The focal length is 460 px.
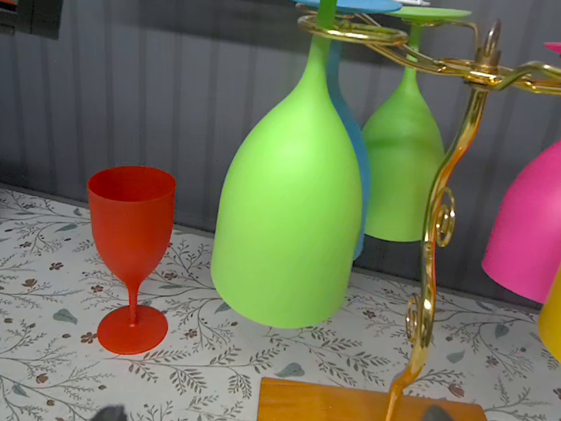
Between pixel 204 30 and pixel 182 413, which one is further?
pixel 204 30

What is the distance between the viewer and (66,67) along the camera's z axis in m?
0.70

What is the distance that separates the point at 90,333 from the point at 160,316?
75mm

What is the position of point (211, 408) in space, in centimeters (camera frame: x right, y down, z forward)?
(-6.5, 17.1, 44.6)

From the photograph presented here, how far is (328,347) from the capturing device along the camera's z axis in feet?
1.75

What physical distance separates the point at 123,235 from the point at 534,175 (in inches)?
13.60

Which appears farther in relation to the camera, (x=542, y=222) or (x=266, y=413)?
(x=266, y=413)

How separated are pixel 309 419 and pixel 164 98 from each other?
468mm

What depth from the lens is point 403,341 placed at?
1.829ft

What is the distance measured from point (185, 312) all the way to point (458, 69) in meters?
0.41

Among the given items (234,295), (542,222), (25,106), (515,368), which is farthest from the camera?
(25,106)

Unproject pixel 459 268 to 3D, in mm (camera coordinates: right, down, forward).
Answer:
(259, 76, 681)

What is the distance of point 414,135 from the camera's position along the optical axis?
355 millimetres

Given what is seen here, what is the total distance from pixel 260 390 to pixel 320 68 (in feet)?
1.05

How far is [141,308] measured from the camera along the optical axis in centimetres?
54.4

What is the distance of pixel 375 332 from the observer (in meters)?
0.56

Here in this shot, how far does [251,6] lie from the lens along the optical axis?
601mm

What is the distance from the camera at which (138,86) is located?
68.6cm

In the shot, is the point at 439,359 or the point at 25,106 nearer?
the point at 439,359

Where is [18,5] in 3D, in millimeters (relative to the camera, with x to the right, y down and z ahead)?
(-89, -65, 149)

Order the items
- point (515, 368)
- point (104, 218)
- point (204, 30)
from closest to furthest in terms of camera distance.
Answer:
point (104, 218) → point (515, 368) → point (204, 30)

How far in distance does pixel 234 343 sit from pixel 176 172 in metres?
0.31

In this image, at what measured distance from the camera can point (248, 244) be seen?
23.6cm
